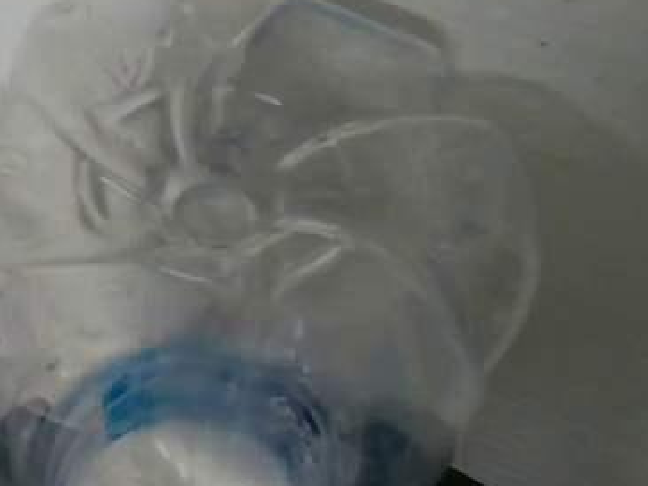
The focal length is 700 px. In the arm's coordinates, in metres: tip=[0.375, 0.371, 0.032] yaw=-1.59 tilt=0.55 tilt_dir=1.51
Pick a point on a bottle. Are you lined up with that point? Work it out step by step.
Bottle: at (252, 213)
Going straight down, the gripper lands at: (229, 367)
Error right in the picture ≈ 0.007 m
Error up in the picture ≈ 0.051 m
Picture right, in the arm's axes = (cos(yaw), sin(yaw)) = (cos(-1.59), sin(-1.59)) = (-0.019, -1.000)
Picture up, in the arm's axes = (-sin(yaw), cos(yaw)) = (1.000, -0.019)
Move = error right * picture right + error up * picture up = 0.007 * (-0.019, -1.000) + 0.051 * (1.000, -0.019) = (0.051, -0.008) m
New position = tip + move = (0.375, 0.371) + (0.051, -0.008) = (0.426, 0.363) m
Distance to move = sqrt(0.051^2 + (-0.008)^2) = 0.052 m
Lined up (within 0.02 m)? 0.052 >= 0.02, so no
